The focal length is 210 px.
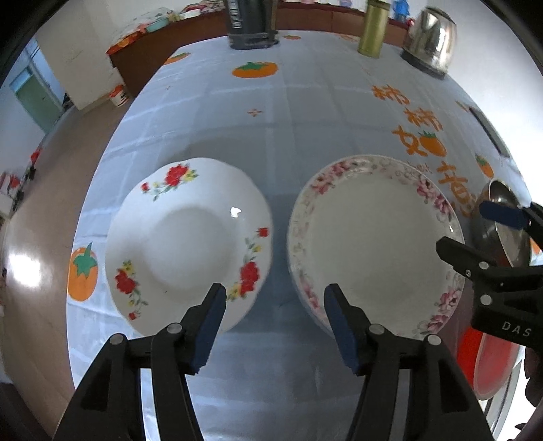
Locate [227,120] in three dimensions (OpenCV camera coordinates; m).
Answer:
(-0.064, -0.158, 0.256)

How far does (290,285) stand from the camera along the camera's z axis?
17.7 cm

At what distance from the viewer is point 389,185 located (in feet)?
0.58

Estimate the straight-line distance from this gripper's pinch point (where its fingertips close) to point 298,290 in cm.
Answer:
1.9

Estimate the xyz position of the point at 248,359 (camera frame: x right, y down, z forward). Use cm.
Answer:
(-2.1, 10.9, 15.6)

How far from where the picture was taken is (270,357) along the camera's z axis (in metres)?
0.16

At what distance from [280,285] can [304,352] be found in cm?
6.4

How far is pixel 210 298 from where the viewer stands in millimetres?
98

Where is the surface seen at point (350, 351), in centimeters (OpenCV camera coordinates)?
(3.1, 4.7, 7.0)

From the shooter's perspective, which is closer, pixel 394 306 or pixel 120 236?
pixel 394 306

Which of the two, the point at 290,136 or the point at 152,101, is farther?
the point at 152,101

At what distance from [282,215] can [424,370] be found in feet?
0.56

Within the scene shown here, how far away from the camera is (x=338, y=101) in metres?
0.26

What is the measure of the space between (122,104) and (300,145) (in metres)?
3.00

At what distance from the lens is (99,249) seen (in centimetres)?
20.1

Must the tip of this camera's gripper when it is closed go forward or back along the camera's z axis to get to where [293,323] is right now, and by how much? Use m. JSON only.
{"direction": "forward", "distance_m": 0.035}

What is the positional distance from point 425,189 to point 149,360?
247mm

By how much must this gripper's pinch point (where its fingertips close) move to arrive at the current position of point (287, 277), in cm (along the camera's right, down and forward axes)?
(1.2, 0.3, 4.9)

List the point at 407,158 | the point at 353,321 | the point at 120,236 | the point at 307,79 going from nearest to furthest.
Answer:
the point at 353,321 < the point at 120,236 < the point at 407,158 < the point at 307,79

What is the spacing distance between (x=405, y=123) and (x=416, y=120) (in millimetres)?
37

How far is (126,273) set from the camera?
170 mm

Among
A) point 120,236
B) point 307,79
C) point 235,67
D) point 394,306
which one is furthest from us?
point 235,67

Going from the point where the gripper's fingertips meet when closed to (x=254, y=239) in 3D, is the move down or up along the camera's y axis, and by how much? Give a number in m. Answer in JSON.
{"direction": "up", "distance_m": 0.030}

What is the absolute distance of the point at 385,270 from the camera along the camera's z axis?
0.17 m

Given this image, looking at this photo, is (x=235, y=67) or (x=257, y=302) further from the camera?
(x=235, y=67)

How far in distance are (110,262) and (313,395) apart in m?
0.23

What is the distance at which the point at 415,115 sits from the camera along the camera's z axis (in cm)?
25.6
